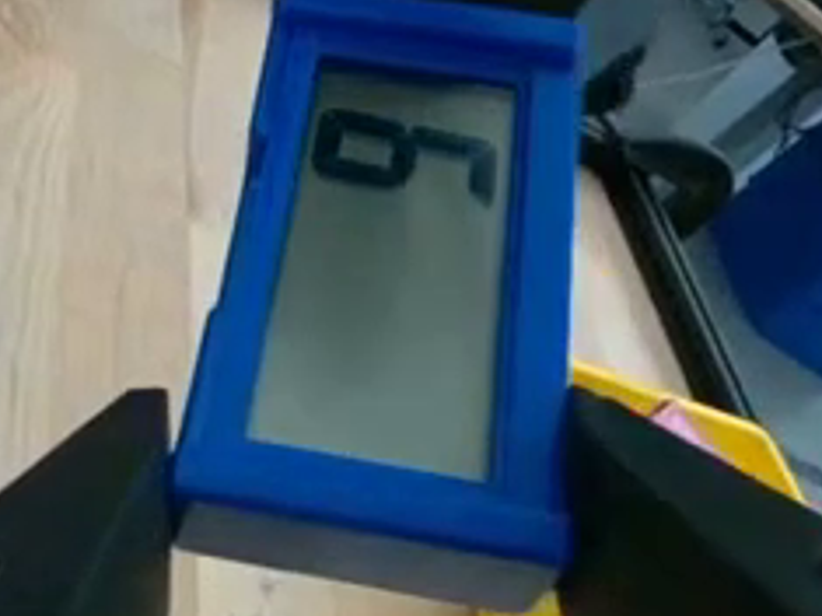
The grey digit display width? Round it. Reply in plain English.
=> The real width of the grey digit display is roughly 2 cm.
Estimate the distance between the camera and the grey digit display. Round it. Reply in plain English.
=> The z-distance from the camera to the grey digit display is 10 cm.
